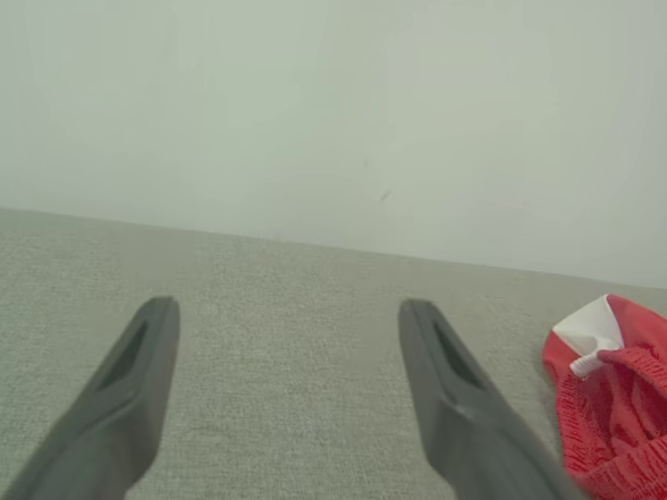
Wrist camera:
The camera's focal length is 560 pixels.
[request] What's the distance to the surface at <200, 455> from the camera position? No need to be exact.
[reply] ~23 centimetres.
[request] which one closer to camera, the surface at <462, 213> or the surface at <160, 68>?
[reply] The surface at <160, 68>.
[request] Has the surface at <628, 124> got more than 110 centimetres of space between it and the camera? Write 1 for yes and 0 for no.
[reply] 0
